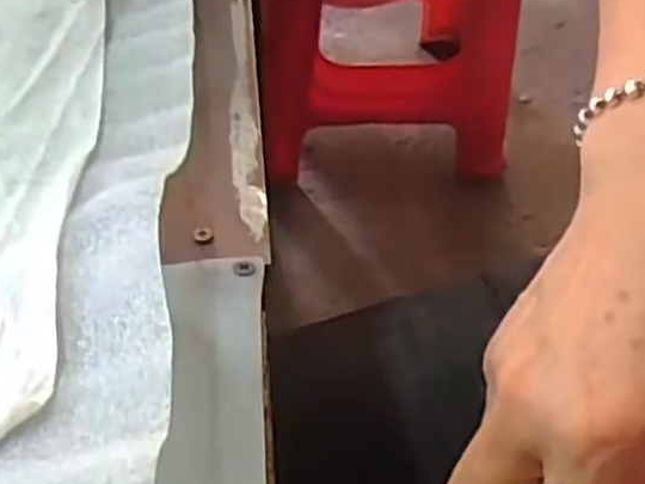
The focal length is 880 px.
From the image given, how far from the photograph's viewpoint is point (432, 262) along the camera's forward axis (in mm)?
1250

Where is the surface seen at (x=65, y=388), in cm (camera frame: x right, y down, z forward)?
(-7.2, 4.1, 24.1)

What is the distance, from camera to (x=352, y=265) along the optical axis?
124.3cm

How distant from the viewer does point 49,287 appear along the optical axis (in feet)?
0.864

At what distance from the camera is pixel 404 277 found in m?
1.248

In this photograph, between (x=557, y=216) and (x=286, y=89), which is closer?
(x=286, y=89)

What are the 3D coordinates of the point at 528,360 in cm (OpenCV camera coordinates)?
(5.6, 3.2, 24.3)

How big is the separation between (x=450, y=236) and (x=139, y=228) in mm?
1040

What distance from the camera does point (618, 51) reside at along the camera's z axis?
281 millimetres

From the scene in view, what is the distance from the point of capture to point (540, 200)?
1.313 metres

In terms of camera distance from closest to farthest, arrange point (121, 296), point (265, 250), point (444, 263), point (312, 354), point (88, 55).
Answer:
point (121, 296)
point (265, 250)
point (88, 55)
point (312, 354)
point (444, 263)

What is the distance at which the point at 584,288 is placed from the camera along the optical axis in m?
0.247

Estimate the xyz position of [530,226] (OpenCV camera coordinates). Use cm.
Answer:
(29.6, -2.2, 127.0)

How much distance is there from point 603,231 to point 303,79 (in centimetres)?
94.0

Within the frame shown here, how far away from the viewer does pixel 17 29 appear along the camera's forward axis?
387mm

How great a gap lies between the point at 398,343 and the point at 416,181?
0.983 metres

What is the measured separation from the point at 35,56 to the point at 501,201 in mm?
1023

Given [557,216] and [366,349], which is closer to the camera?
[366,349]

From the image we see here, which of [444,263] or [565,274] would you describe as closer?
[565,274]

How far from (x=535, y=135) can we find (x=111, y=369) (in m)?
1.272

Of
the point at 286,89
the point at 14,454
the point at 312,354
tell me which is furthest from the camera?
the point at 286,89

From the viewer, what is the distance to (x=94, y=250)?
27.3 centimetres

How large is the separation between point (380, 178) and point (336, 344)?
3.164ft
